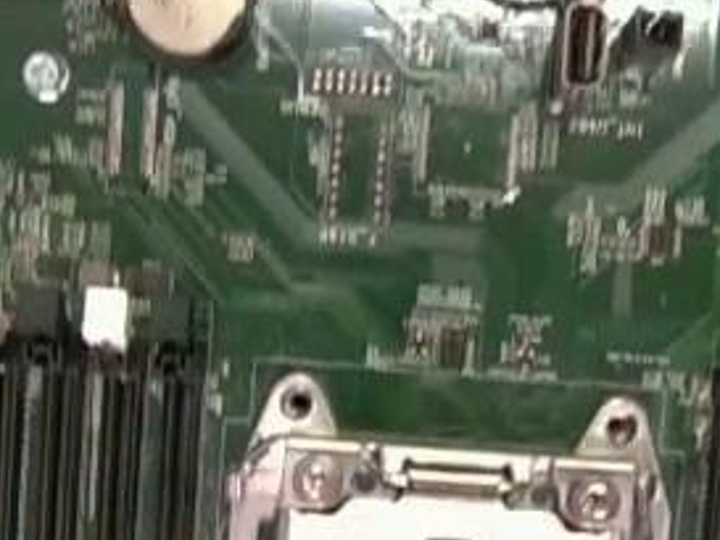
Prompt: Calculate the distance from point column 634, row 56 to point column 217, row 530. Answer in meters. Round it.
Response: 0.11 m

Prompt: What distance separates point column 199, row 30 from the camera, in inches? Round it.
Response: 7 in

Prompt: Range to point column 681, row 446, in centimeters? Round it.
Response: 18 cm

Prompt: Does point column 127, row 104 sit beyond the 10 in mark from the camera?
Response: no

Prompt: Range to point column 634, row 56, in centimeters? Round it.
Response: 18 cm

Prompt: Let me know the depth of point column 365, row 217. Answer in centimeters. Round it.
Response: 18 cm

